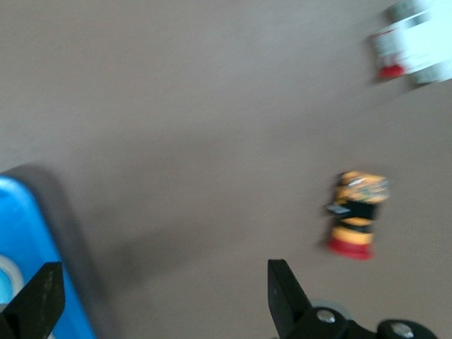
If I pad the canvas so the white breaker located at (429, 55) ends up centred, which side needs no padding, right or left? left
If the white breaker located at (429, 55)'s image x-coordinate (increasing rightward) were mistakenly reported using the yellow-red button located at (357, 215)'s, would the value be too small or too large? too small
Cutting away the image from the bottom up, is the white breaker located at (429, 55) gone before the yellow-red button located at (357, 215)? no
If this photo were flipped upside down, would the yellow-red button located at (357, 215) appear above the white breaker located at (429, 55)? yes
